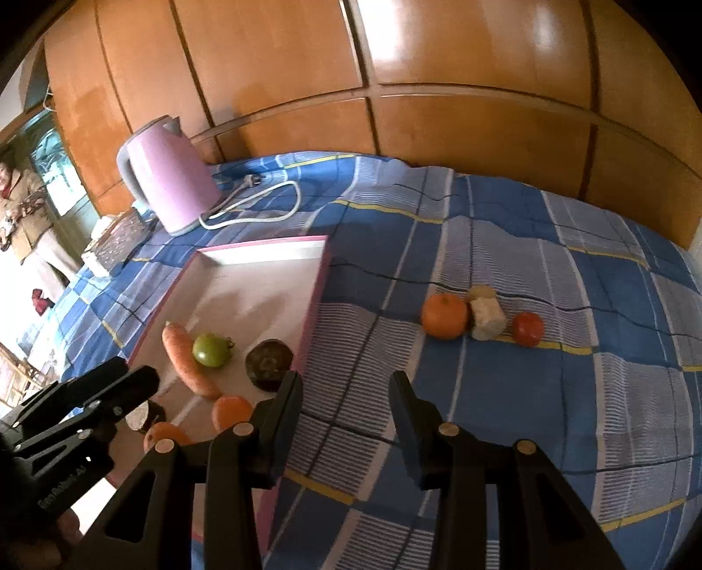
In this picture, how far from the camera is pixel (375,358)? 20.9 centimeters
Depth to pixel (205,257), please. 32.5 centimeters
Distance from camera to pixel (378,152): does it exceed 88 centimeters? no
i need the depth for pixel (312,388) 20.0 centimeters
How much extra depth does pixel (365,168) have over pixel (155,380)? 29.1 centimeters
What is the distance between pixel (155,380) and pixel (375,358), measured point to point? 15.9 centimeters
What's the distance from my viewpoint to pixel (467,265)? 25.7 centimeters
